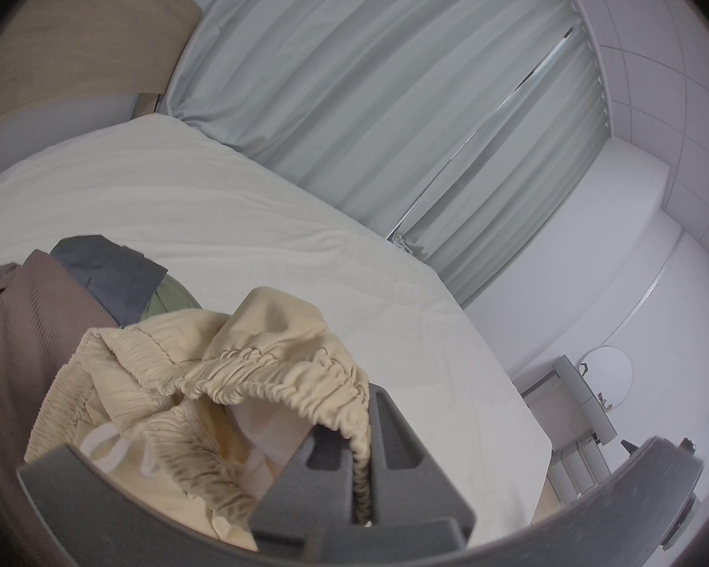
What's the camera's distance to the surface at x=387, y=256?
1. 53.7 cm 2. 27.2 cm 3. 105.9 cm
3
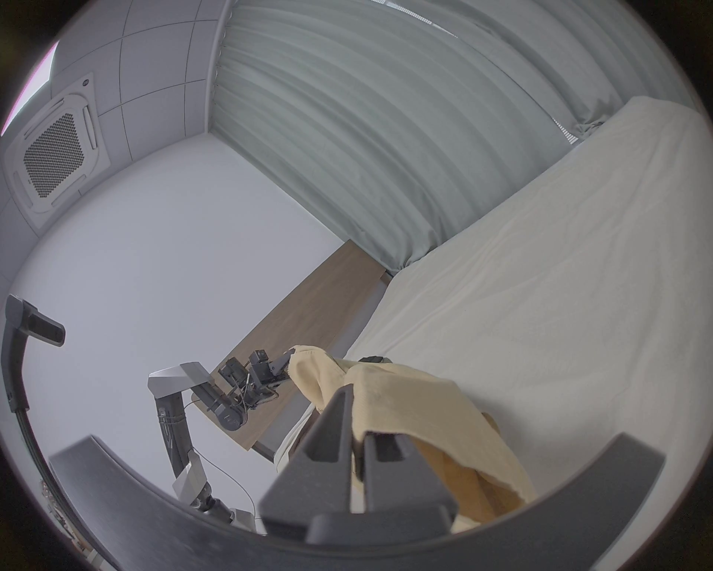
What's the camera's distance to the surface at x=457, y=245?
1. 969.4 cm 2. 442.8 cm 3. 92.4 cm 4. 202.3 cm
3
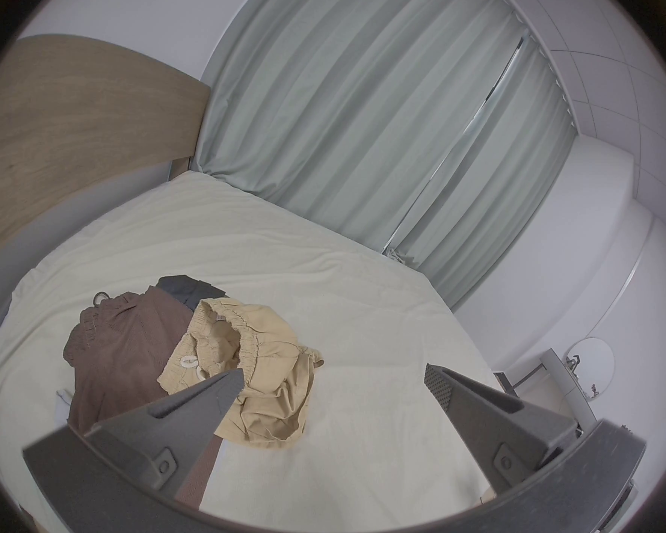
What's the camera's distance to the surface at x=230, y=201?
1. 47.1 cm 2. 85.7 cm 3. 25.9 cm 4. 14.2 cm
2
